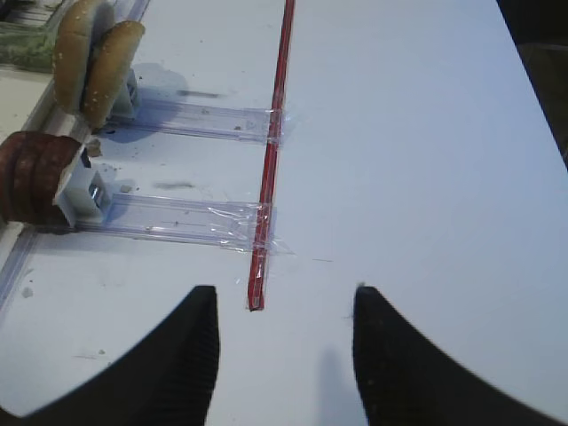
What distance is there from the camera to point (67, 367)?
0.867 feet

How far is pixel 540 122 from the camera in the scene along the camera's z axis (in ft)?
1.395

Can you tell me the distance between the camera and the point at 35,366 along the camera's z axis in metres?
0.263

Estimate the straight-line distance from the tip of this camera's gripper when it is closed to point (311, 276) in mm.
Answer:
193

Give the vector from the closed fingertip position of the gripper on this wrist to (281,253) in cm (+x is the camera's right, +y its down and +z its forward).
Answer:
(-0.3, 1.5, 19.8)

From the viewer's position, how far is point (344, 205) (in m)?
0.351

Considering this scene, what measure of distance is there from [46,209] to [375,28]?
1.294 feet

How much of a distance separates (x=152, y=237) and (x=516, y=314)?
266 mm

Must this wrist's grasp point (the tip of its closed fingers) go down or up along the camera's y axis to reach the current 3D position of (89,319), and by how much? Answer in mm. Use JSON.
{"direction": "down", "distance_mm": 52}

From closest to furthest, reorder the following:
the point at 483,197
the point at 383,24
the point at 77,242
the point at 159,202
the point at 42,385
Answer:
the point at 42,385 < the point at 77,242 < the point at 159,202 < the point at 483,197 < the point at 383,24

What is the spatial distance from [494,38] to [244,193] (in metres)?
0.365

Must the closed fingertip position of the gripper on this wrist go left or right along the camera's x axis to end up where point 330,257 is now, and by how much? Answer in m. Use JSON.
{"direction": "right", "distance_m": 0.033}

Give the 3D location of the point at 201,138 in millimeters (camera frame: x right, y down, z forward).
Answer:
(-75, -53, 381)

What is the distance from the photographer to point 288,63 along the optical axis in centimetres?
45.2

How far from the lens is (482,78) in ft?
1.512

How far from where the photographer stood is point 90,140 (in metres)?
0.369

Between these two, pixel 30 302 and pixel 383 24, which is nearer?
pixel 30 302

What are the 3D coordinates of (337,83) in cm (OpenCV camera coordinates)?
(5.2, -11.7, 43.9)

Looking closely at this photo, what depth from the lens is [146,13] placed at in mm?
483

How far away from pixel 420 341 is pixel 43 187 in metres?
0.263

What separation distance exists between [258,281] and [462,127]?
251 mm

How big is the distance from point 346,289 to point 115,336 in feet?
0.511

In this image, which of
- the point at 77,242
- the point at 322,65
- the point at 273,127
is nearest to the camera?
the point at 77,242

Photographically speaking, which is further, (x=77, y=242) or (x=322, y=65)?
(x=322, y=65)

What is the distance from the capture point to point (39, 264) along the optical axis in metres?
0.301

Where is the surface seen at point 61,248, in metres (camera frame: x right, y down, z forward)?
(-0.159, 0.035, 0.309)

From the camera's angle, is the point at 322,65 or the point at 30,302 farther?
the point at 322,65
